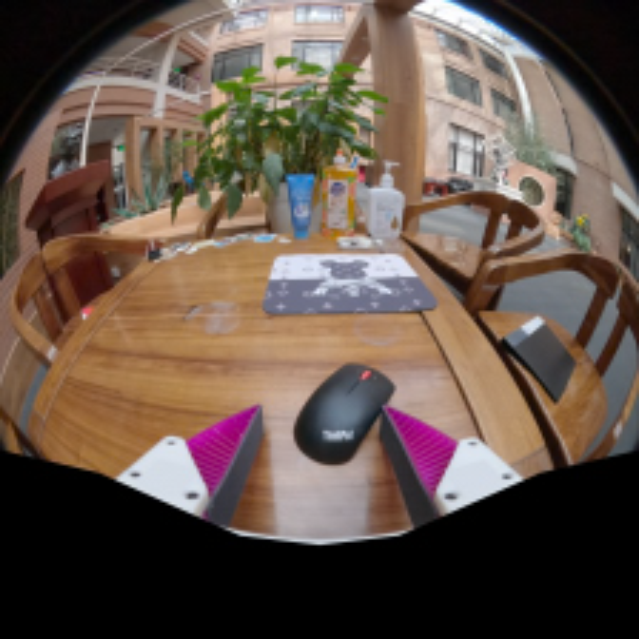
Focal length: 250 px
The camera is 187 mm above the table.
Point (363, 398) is 31 mm above the table.
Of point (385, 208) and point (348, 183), point (348, 183) is higher.
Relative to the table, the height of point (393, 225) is 40 mm.
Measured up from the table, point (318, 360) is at 0 mm.
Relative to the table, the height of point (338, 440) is 23 mm.
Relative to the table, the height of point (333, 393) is 33 mm.
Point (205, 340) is 0 mm above the table.
